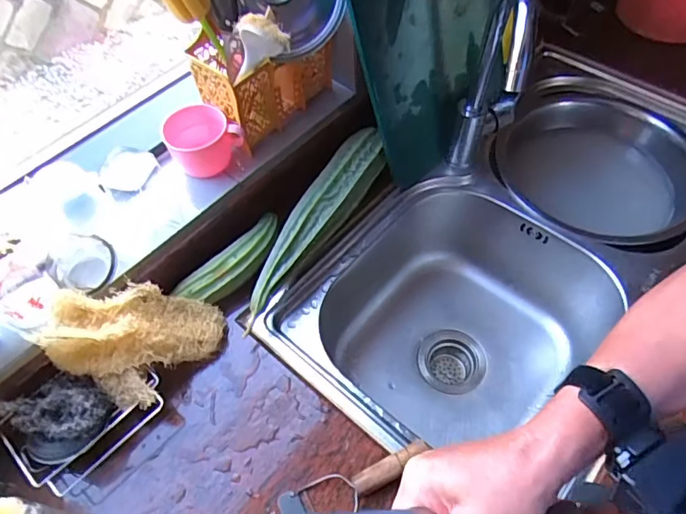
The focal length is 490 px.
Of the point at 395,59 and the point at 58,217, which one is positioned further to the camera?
the point at 395,59

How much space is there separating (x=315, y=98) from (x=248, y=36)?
0.19 meters

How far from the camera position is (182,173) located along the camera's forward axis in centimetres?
65.3

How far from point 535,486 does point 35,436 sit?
1.635ft

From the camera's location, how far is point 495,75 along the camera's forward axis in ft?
2.45

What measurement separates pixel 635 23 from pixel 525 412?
0.69 m

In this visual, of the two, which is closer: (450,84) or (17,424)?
(17,424)

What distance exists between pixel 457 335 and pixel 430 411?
0.14 m

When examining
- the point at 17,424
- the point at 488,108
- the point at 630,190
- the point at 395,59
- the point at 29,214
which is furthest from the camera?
the point at 630,190

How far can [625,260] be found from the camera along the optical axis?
2.223ft

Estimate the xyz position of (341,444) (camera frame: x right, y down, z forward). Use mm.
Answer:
(-2, 206, 537)

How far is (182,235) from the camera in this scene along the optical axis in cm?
61.4

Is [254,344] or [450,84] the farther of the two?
[450,84]

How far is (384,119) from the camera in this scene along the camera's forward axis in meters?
0.68

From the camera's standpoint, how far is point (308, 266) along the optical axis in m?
0.67

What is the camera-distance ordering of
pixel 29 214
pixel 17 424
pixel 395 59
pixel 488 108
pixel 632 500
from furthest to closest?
pixel 488 108 → pixel 395 59 → pixel 29 214 → pixel 17 424 → pixel 632 500

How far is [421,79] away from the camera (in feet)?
2.29

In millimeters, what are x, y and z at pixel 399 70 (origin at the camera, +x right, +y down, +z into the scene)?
(75, -251, 659)

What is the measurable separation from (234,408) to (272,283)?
0.15 metres

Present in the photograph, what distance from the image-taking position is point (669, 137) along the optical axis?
780mm

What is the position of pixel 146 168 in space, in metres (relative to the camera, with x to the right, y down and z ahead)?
(-0.237, -0.107, 0.591)

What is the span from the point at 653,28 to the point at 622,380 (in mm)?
783

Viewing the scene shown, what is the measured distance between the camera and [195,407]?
1.883 feet
